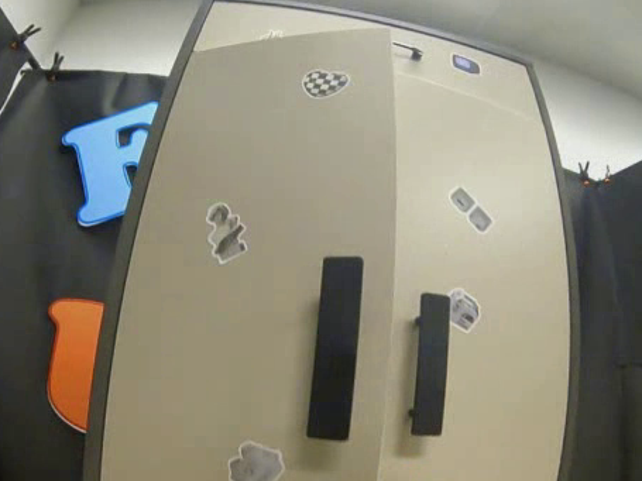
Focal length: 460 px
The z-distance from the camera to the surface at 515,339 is 16.1 inches.
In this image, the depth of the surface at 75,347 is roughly 27.4 inches.
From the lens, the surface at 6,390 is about 24.4 inches away.
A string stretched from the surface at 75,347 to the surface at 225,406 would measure 20.8 inches.
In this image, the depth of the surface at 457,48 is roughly 23.1 inches.
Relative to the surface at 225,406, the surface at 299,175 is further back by 2.8 inches.
